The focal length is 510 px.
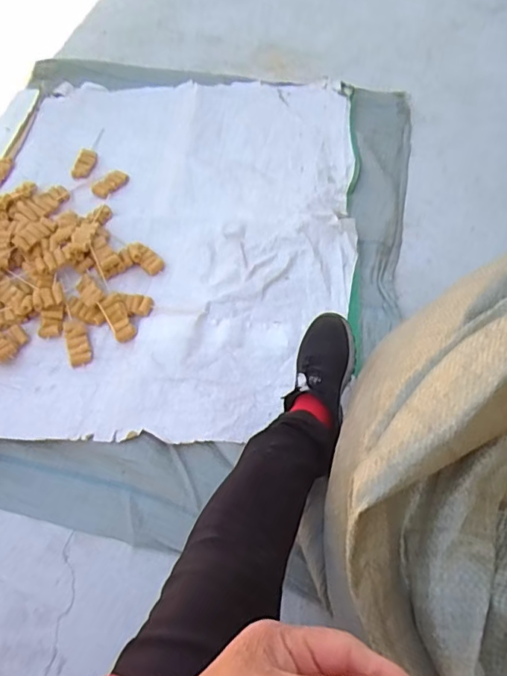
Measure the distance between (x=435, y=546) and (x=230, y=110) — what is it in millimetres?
1378

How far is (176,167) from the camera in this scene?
1.303 meters

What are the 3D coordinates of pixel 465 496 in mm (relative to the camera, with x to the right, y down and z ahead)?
(146, 109, 349)

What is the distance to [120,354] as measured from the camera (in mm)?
955

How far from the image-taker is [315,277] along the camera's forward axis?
1049mm

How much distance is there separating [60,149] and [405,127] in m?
0.928

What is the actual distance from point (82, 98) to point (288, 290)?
97.8cm

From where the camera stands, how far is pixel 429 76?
152.7cm

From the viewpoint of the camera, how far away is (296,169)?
4.204ft

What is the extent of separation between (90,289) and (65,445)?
336mm

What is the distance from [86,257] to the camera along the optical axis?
107.3cm

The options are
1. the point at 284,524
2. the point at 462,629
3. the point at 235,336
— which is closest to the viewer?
the point at 462,629

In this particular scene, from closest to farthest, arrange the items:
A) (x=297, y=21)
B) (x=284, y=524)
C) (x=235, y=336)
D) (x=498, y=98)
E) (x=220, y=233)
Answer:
(x=284, y=524), (x=235, y=336), (x=220, y=233), (x=498, y=98), (x=297, y=21)

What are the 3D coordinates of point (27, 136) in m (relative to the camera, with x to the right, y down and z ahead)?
(-0.622, -0.554, 1.394)

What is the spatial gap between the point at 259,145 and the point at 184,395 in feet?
2.562

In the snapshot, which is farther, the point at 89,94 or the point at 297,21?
the point at 297,21

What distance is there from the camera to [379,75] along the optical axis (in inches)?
59.39

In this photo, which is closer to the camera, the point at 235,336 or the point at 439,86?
the point at 235,336

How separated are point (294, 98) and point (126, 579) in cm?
130.1

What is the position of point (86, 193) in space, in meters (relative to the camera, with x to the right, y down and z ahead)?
(-0.413, -0.356, 1.246)

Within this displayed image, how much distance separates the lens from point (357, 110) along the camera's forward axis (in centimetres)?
139.7

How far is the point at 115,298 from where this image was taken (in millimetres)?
1008

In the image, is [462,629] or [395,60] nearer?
[462,629]
